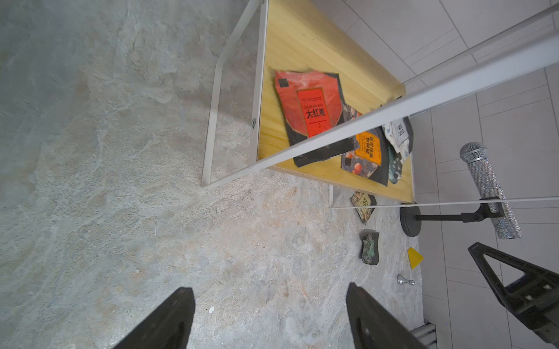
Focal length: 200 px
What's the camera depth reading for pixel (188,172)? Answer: Roughly 28.2 cm.
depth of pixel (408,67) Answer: Roughly 59.4 cm.
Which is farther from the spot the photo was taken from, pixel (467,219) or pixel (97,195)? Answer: Pixel (467,219).
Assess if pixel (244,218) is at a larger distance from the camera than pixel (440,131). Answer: No.
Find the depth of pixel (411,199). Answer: Roughly 30.4 cm.
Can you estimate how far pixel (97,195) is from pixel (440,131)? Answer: Roughly 93.3 cm.
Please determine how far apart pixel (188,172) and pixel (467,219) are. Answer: Roughly 66.9 cm.
